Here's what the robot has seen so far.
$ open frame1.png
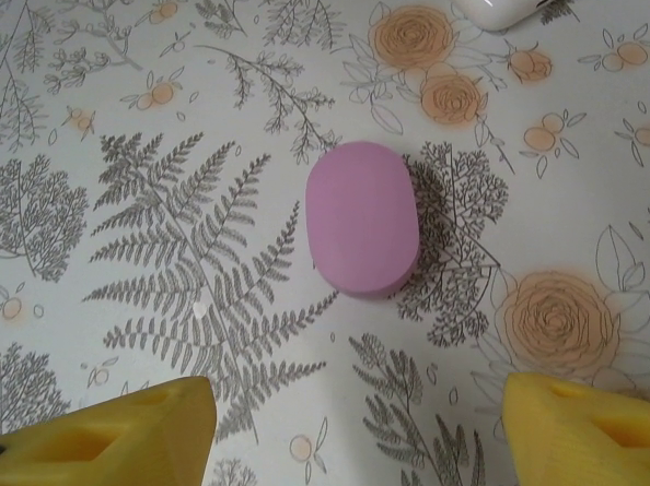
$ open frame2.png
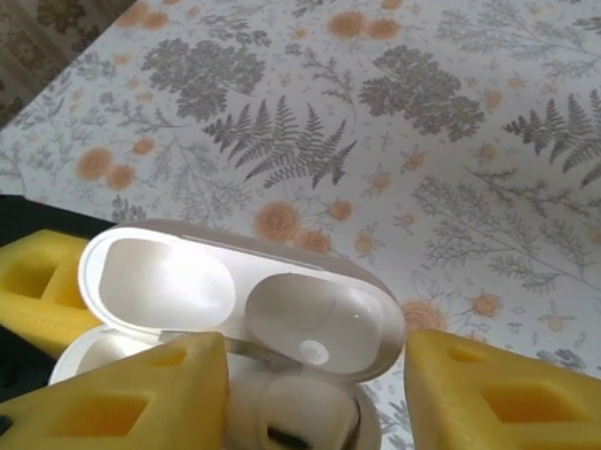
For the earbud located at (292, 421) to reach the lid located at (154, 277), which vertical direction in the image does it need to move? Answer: up
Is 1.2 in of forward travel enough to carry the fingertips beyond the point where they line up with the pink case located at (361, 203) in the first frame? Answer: no
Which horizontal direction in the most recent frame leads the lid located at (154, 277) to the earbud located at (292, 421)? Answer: right
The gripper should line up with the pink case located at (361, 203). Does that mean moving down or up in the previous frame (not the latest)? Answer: up
